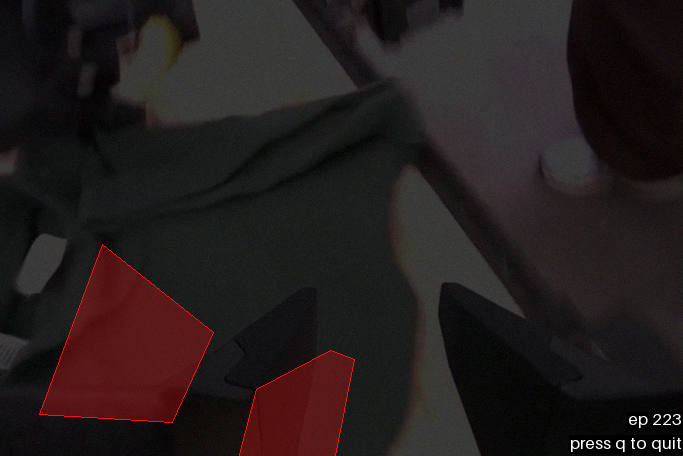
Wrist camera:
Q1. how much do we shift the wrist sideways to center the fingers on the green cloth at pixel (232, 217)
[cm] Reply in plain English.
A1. In the left-right direction, the green cloth at pixel (232, 217) is displaced from the claw by 8.7 cm to the left.

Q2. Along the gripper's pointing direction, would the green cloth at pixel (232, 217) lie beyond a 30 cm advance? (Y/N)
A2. N

